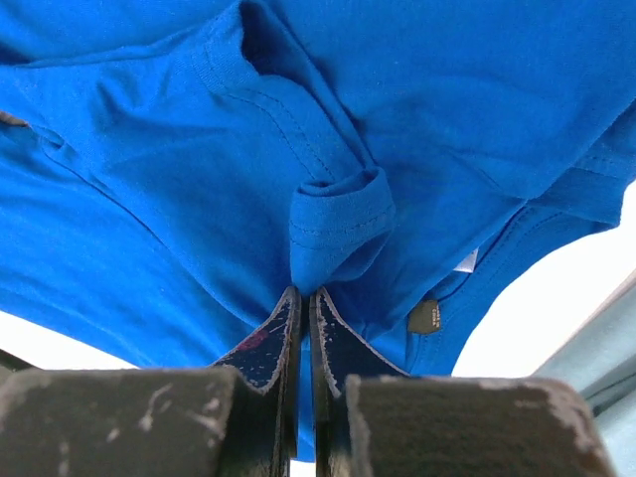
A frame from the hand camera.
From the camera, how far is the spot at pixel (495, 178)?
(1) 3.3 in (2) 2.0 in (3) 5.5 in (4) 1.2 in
3

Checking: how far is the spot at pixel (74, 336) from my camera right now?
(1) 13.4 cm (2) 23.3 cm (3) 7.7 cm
2

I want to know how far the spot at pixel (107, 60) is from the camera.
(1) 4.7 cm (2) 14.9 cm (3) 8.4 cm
2

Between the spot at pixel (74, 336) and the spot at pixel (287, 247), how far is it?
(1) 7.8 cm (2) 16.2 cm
2

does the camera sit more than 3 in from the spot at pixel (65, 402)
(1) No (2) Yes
1

